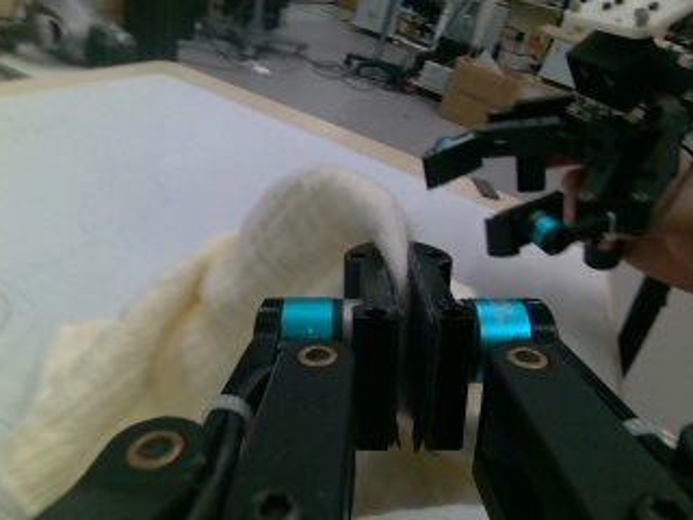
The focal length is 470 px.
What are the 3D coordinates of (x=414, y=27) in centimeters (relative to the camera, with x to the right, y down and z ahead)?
(56.2, -192.2, 386.7)

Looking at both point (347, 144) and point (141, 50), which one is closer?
point (347, 144)

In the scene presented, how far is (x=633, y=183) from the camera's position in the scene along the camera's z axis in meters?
0.229

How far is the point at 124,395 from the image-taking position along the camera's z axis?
179 mm

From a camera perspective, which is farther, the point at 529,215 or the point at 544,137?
the point at 544,137

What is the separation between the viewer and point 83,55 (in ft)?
6.814

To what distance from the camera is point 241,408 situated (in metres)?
0.066

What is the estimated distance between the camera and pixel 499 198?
1.674 ft

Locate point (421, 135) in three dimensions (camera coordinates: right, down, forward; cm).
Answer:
(41.6, -69.5, 262.5)

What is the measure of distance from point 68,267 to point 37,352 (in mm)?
59

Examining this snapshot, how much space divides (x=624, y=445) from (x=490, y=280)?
293 millimetres

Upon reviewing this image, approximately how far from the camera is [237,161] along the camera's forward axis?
0.392 m

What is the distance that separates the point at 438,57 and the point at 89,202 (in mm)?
3552

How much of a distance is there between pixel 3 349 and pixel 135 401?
0.068 metres

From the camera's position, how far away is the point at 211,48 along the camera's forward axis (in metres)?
2.996

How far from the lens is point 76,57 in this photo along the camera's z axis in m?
2.076

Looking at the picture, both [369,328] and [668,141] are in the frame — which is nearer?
[369,328]

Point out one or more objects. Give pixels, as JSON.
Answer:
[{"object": "cloth", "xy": [299, 232]}]
